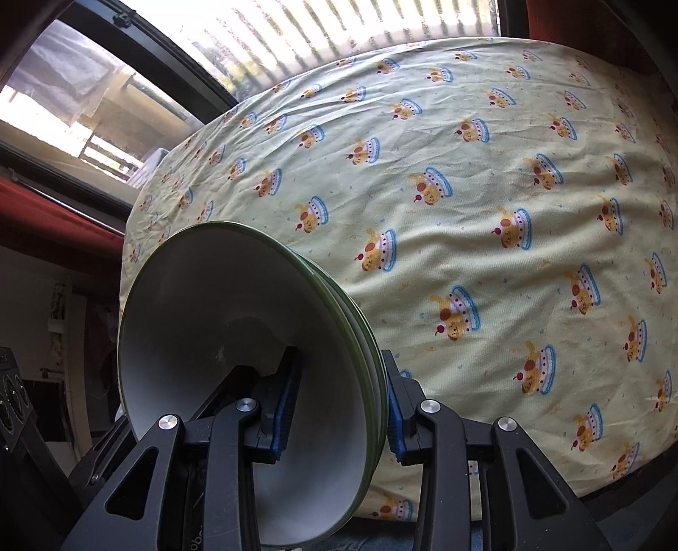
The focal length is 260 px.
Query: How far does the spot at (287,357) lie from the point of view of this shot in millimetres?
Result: About 106 millimetres
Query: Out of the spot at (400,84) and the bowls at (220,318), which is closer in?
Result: The bowls at (220,318)
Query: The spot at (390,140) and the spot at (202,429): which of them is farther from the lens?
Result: The spot at (390,140)
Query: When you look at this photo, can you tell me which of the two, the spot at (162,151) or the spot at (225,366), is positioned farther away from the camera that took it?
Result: The spot at (162,151)
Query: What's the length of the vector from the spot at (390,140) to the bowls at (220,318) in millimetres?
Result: About 232 millimetres
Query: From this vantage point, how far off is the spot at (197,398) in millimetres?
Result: About 121 millimetres
